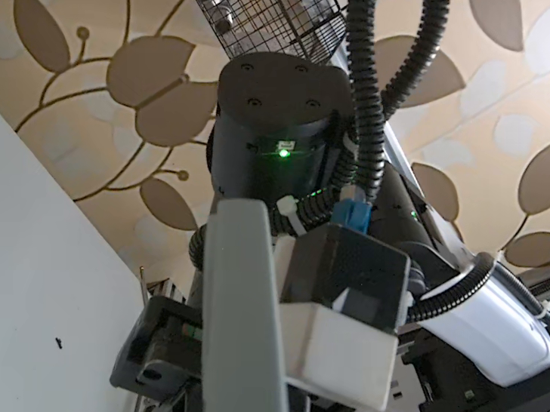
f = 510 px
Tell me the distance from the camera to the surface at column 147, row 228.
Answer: approx. 31.1in
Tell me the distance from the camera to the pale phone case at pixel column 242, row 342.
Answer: approx. 2.9in
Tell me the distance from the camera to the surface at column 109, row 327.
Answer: approx. 25.5in
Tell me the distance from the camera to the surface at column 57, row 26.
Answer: approx. 24.8in
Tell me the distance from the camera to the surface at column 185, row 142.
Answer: approx. 28.2in
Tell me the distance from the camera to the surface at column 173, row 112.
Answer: approx. 27.3in
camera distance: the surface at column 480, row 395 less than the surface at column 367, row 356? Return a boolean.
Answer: false
